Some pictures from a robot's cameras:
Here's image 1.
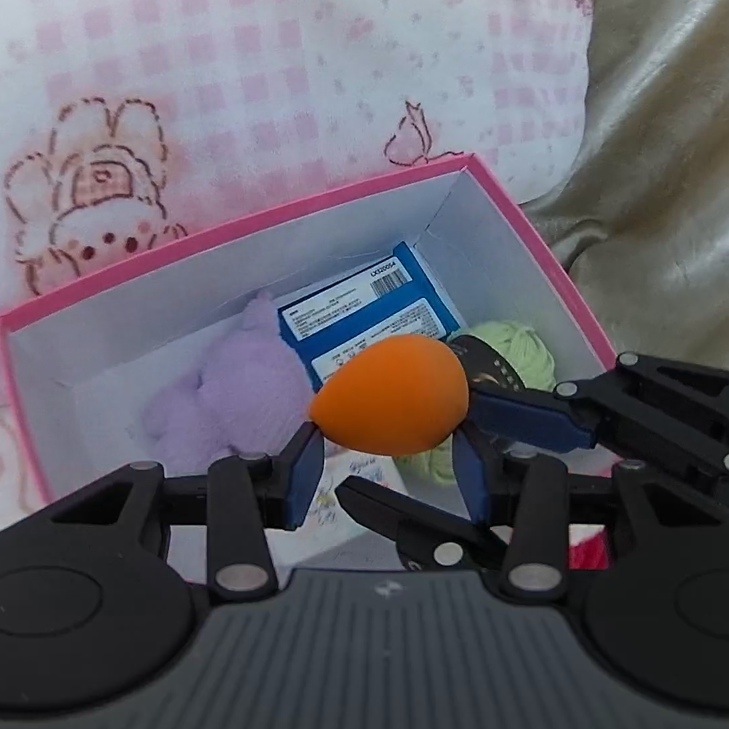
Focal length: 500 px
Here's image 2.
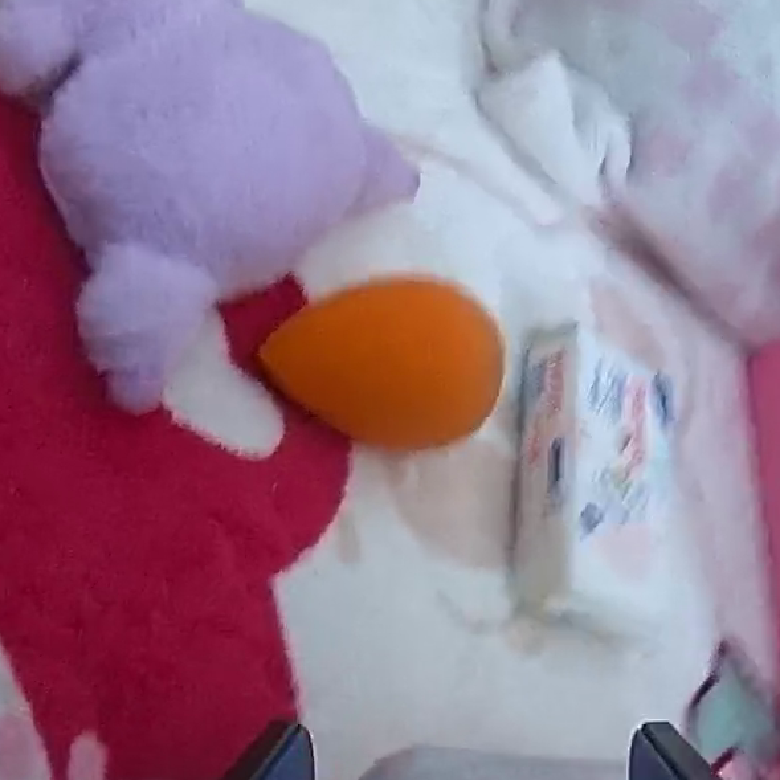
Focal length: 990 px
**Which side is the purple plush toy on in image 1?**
Left.

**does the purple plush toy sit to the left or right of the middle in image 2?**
Left.

